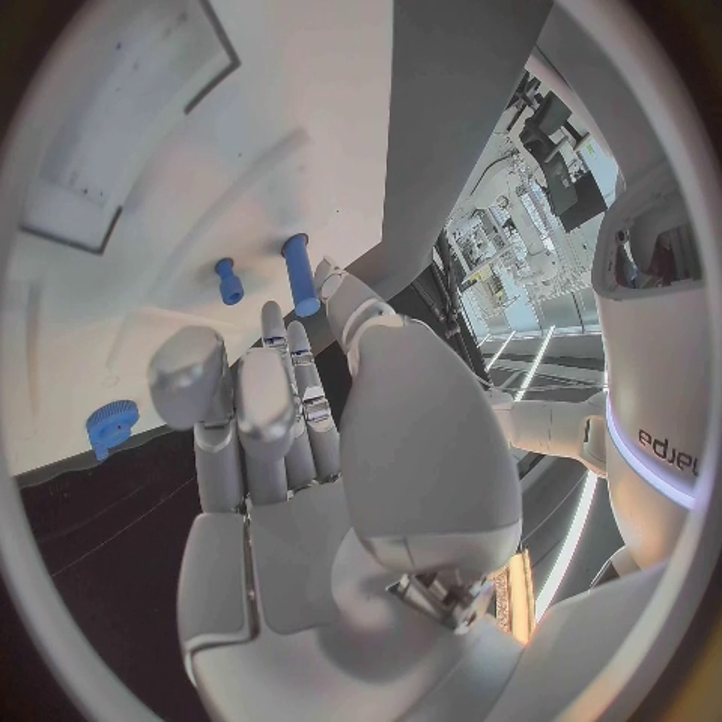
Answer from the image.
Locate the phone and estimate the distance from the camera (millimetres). Phone not visible
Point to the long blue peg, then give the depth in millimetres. 300,274, 122 millimetres
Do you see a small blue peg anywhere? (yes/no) Yes
